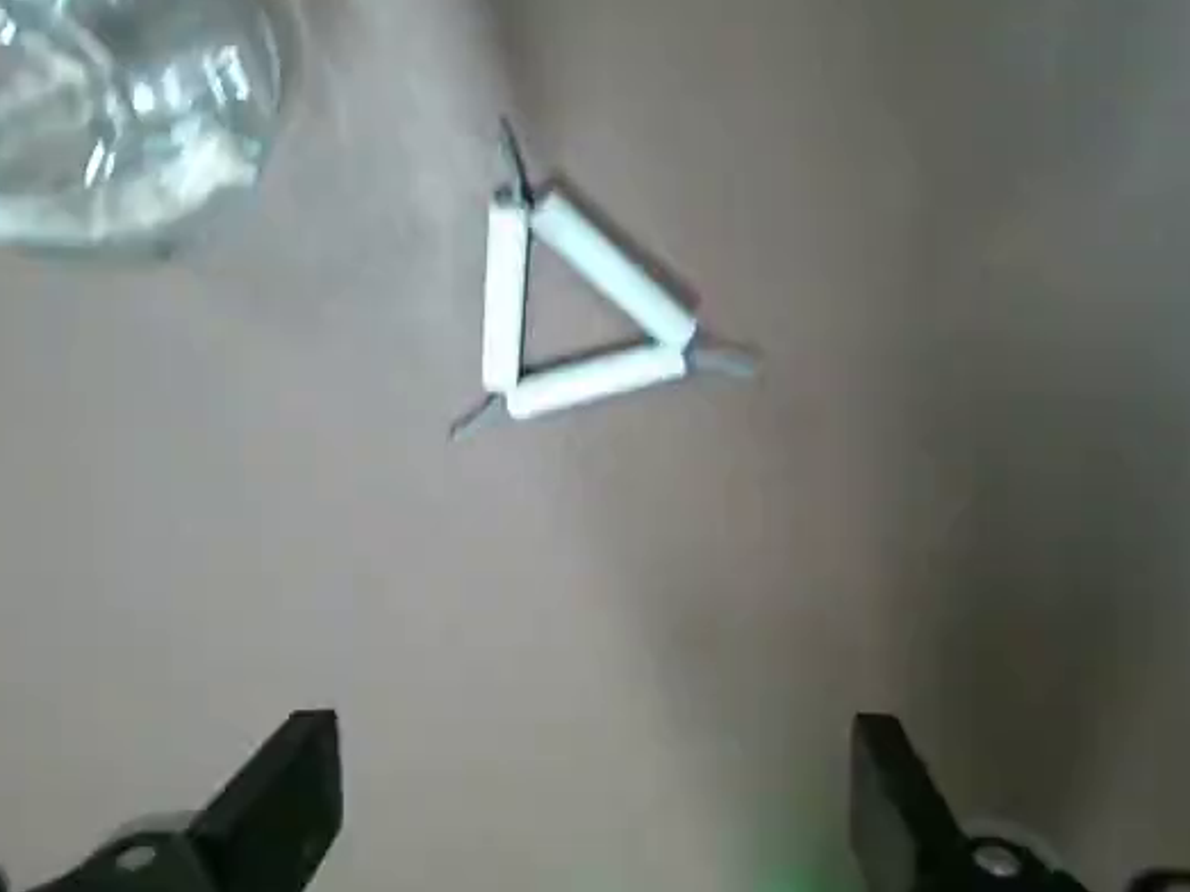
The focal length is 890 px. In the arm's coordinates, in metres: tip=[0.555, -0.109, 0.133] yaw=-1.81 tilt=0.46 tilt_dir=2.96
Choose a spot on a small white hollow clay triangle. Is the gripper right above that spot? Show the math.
Small white hollow clay triangle: pixel (579, 321)
Going straight down, the gripper lands at: (613, 366)
Offset right in the image ≈ -0.009 m
Offset up in the image ≈ 0.012 m
Image right, in the arm's axes = (cos(yaw), sin(yaw)) = (cos(-1.81), sin(-1.81)) = (-0.237, -0.972)
Image up, in the arm's axes = (-sin(yaw), cos(yaw)) = (0.972, -0.237)
Move = offset right · image right + offset up · image up = -0.009 · (-0.237, -0.972) + 0.012 · (0.972, -0.237) = (0.014, 0.006) m
Target = tip + move = (0.555, -0.109) + (0.014, 0.006) = (0.569, -0.103) m
Distance to move = √(0.014² + 0.006²) = 0.015 m
Lined up (within 0.02 m)? 0.015 < 0.02, so yes
